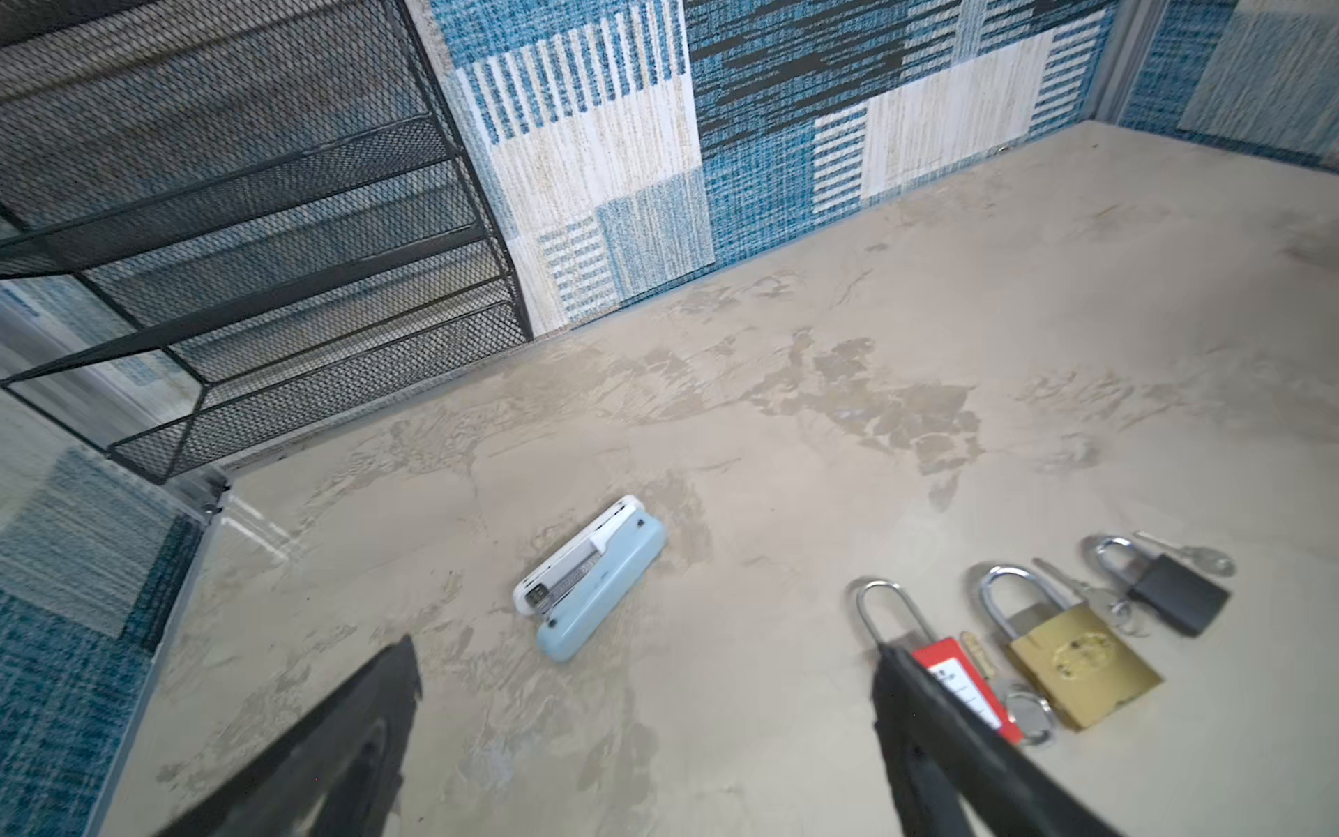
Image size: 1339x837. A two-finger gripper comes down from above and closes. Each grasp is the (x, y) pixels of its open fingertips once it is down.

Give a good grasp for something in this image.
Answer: [[983, 587], [1157, 736]]

